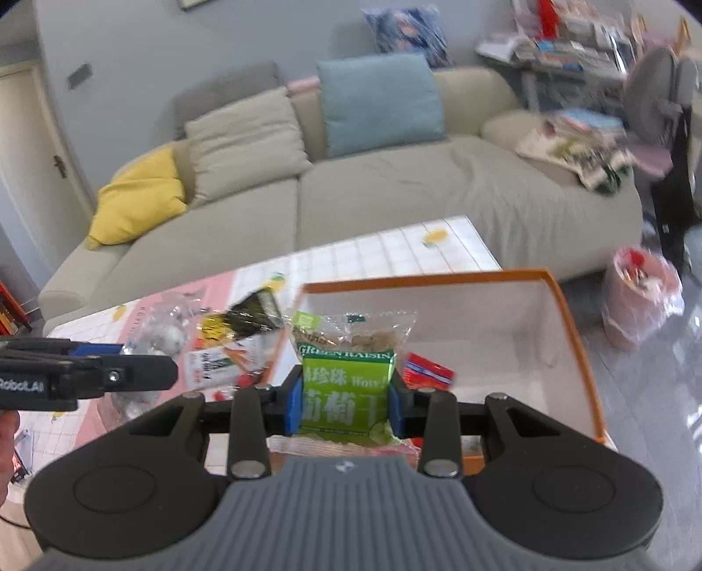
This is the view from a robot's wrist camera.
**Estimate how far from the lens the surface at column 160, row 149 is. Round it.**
119 centimetres

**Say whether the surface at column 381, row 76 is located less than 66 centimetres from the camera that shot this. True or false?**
false

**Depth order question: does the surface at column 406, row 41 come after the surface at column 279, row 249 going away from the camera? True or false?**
true

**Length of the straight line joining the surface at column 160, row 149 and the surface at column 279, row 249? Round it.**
97 centimetres

